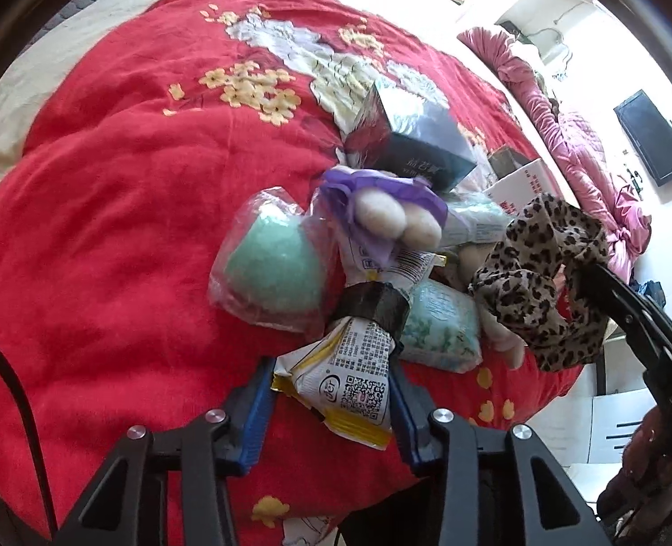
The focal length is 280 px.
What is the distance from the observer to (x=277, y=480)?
0.332 feet

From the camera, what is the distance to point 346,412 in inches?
3.89

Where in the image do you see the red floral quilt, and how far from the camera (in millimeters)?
(132, 203), 118 millimeters

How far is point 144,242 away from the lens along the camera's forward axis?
4.65 inches

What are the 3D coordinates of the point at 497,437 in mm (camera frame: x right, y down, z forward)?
(52, 51, 64)

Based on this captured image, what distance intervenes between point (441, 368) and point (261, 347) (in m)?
0.115

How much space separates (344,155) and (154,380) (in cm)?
21.3

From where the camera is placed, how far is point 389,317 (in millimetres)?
116

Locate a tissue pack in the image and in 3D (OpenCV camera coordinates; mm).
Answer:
(441, 328), at (62, 32, 150)

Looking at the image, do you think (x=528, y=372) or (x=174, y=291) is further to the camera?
(x=528, y=372)

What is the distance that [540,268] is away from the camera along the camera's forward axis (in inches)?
4.73

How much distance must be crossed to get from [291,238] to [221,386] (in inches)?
2.92

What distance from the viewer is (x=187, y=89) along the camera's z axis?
16.7cm

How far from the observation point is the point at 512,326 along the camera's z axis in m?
0.118

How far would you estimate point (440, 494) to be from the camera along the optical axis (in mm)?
44

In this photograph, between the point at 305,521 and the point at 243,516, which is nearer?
the point at 243,516

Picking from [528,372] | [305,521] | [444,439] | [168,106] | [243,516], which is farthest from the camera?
[528,372]

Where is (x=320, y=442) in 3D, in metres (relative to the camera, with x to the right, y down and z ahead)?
(-0.008, 0.085, 0.119)

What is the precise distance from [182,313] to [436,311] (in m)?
0.138
